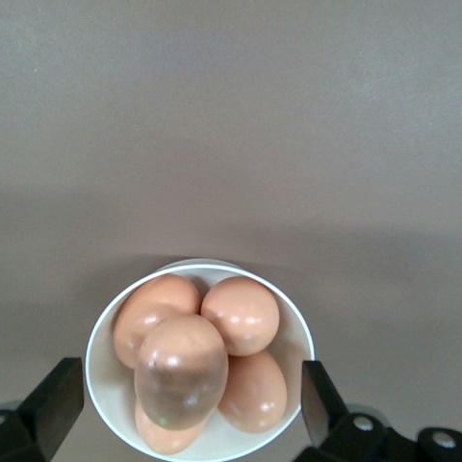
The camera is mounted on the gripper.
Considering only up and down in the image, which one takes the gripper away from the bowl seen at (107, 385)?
up
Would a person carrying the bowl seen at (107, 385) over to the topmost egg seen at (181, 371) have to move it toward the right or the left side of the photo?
right
